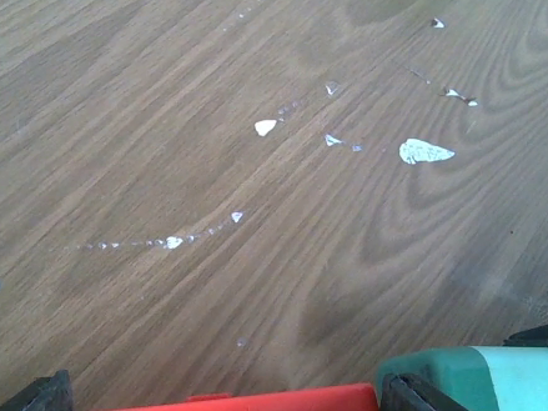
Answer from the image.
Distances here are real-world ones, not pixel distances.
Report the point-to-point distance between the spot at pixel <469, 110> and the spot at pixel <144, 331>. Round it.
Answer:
6 inches
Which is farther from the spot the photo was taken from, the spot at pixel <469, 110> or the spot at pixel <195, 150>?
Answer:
the spot at pixel <469, 110>
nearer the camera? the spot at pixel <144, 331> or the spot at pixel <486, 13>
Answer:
the spot at pixel <144, 331>
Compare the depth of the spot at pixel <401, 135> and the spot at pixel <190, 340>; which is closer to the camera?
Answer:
the spot at pixel <190, 340>
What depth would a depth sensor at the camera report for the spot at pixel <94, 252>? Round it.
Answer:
6 inches
